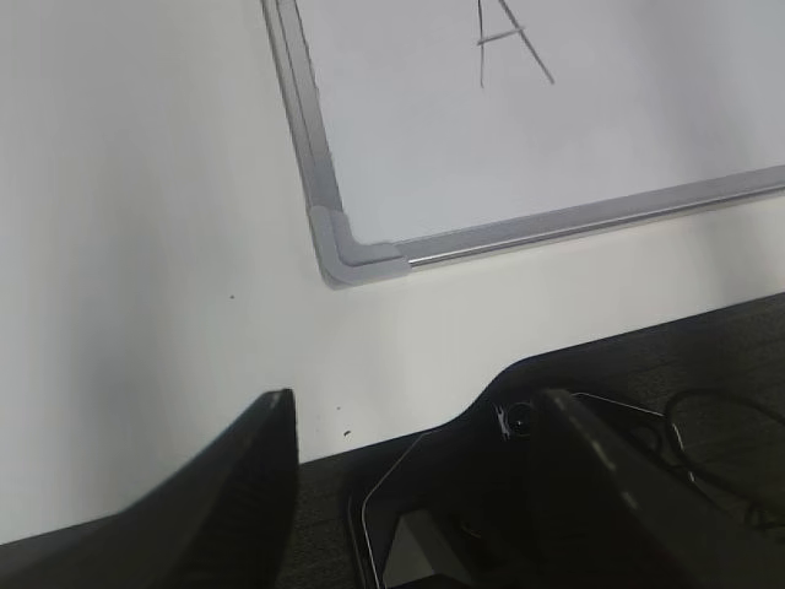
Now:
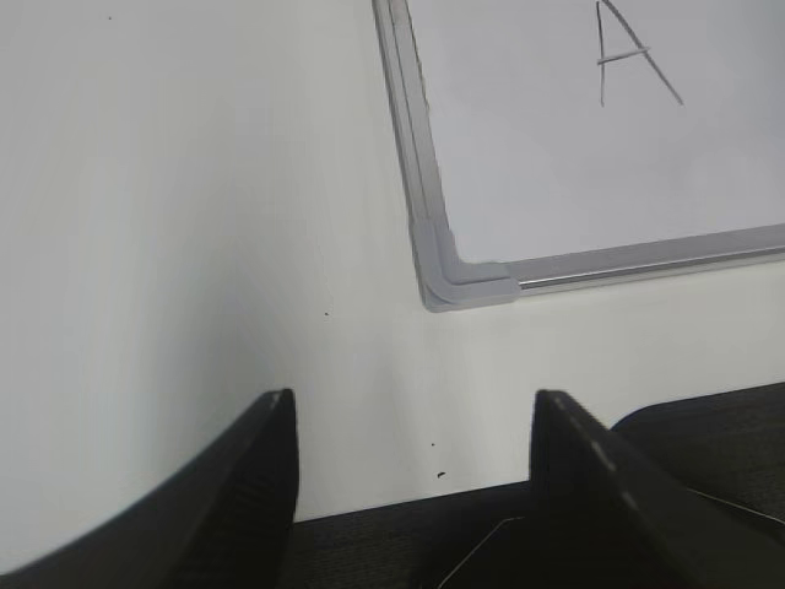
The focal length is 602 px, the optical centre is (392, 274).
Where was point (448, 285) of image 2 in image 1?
[345, 266]
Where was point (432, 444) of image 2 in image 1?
[338, 408]
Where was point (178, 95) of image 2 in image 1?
[61, 82]
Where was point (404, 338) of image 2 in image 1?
[307, 316]
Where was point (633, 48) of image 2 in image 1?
[510, 27]
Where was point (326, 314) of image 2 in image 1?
[233, 300]
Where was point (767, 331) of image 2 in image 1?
[619, 289]
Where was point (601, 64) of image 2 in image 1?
[480, 44]
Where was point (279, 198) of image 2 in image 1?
[177, 188]
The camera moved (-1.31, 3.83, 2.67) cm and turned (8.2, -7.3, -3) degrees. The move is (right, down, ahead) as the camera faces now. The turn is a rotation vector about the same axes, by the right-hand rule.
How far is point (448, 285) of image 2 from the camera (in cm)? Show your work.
Match in image 1: (345, 266)
Lens distortion: small
Without the rotation = (345, 266) rotated by (-8.2, 7.3, 3) degrees = (420, 352)
Parallax in y = 352 − 285 = 67 px
Pixels from centre = 352 − 274 = 78 px
Depth = (focal length × move down − pixels from centre × move ahead) ÷ parallax = (602 × 3.83 − 78 × 2.67) ÷ 67 = (2305.66 − 208.26) ÷ 67 = 2097.4 ÷ 67 = 31.3 cm
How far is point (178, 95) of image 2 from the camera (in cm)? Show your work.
Match in image 1: (61, 82)
Lens distortion: small
Without the rotation = (61, 82) rotated by (-8.2, 7.3, 3) degrees = (171, 168)
Parallax in y = 168 − 95 = 73 px
Pixels from centre = 168 − 274 = -106 px
Depth = (focal length × move down − pixels from centre × move ahead) ÷ parallax = (602 × 3.83 − (-106) × 2.67) ÷ 73 = (2305.66 − (-283.02)) ÷ 73 = 2588.68 ÷ 73 = 35.5 cm
